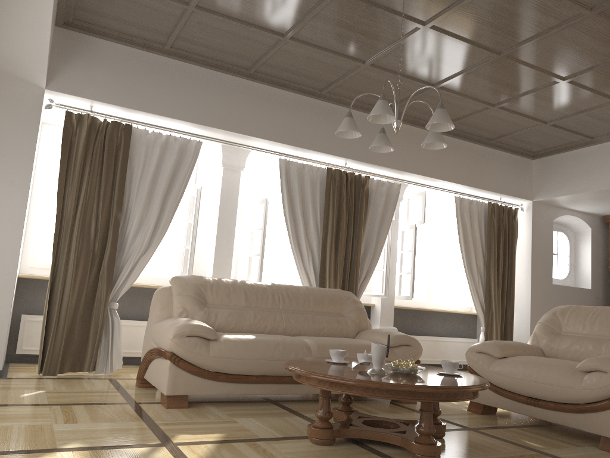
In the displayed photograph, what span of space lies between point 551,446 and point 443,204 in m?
4.70

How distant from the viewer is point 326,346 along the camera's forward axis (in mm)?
3978

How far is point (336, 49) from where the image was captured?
4521 millimetres

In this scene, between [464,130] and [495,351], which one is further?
[464,130]

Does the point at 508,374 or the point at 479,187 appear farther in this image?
the point at 479,187

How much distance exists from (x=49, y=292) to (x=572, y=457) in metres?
3.93

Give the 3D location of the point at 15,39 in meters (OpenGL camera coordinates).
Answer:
(-1.91, 1.24, -3.47)

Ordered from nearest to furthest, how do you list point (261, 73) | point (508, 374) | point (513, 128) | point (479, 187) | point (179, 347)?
point (179, 347) → point (508, 374) → point (261, 73) → point (513, 128) → point (479, 187)

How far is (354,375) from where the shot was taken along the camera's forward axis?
8.86 feet

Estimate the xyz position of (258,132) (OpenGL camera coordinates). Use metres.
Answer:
(-0.45, 0.95, -5.18)

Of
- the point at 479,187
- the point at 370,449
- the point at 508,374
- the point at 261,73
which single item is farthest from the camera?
the point at 479,187

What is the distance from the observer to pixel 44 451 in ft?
7.66

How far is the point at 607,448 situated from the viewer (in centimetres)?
317

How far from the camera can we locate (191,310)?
13.3 feet

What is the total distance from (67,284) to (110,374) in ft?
2.90

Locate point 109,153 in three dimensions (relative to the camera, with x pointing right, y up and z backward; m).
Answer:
(-1.70, 0.66, -4.61)

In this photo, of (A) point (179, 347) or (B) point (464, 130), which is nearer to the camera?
(A) point (179, 347)

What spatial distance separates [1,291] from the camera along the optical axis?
4.05m

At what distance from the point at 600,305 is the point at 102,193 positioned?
22.0 ft

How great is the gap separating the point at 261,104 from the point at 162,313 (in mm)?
2300

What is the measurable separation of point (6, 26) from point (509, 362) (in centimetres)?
409

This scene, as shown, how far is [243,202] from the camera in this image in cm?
612

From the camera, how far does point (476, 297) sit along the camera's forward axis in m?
6.57
